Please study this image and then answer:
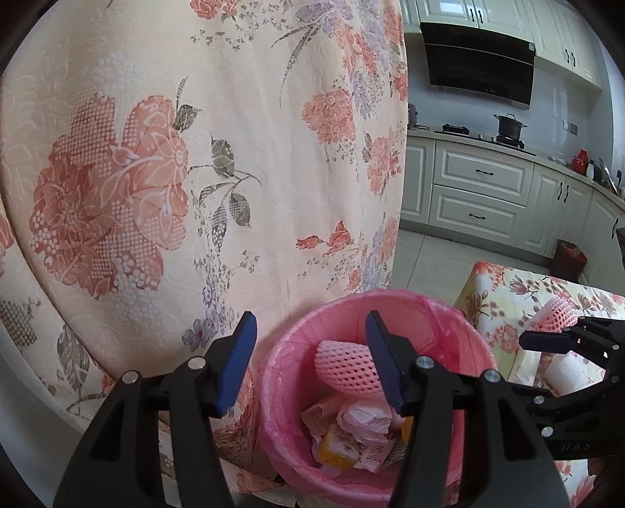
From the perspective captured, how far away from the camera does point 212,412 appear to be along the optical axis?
63 mm

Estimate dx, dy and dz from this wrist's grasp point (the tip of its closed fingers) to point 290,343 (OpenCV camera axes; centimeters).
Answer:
(-2.2, 5.8, 11.8)

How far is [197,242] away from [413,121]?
1.91m

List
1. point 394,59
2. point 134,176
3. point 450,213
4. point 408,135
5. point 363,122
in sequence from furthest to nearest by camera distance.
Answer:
1. point 450,213
2. point 408,135
3. point 394,59
4. point 363,122
5. point 134,176

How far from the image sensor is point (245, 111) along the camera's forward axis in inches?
6.22

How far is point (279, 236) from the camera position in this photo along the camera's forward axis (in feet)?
0.77

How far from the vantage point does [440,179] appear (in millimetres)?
1431

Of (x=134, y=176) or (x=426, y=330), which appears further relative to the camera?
(x=426, y=330)

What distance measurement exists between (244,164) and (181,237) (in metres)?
0.09

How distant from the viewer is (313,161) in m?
0.24

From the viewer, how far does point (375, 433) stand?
0.23 metres

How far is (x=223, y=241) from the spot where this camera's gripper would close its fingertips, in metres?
0.09

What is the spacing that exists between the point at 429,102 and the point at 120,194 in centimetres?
222.8

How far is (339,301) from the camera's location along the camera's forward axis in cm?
28.3

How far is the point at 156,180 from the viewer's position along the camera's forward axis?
90mm

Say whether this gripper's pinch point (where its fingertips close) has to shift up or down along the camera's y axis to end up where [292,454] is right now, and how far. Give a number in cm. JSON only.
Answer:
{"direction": "down", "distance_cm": 12.0}

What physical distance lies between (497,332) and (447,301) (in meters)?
0.97

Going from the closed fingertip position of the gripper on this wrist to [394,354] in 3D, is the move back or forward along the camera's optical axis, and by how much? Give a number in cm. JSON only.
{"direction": "back", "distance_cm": 4.8}

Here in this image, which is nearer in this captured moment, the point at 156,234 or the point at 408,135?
the point at 156,234

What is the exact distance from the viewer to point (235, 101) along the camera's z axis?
0.15m

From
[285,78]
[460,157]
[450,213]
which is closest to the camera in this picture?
[285,78]

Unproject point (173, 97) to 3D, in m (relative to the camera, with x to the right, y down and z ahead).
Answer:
(-0.074, -0.086, 0.093)

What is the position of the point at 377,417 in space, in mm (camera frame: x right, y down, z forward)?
(78, 190, 233)

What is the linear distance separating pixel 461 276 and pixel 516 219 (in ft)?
2.09

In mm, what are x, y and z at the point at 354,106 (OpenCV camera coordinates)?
(58, -203, 274)

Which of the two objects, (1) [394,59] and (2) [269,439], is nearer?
(2) [269,439]

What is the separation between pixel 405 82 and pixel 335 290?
1.628 feet
